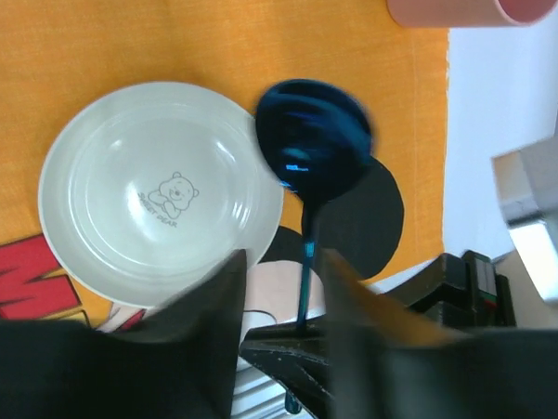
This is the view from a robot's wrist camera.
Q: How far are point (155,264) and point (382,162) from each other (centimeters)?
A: approx. 26.2cm
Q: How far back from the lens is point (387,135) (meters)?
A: approx. 0.397m
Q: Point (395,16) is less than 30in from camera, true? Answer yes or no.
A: yes
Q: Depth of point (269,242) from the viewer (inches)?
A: approx. 14.0in
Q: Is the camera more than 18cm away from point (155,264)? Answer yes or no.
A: yes
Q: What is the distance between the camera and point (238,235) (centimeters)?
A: approx. 35.8cm
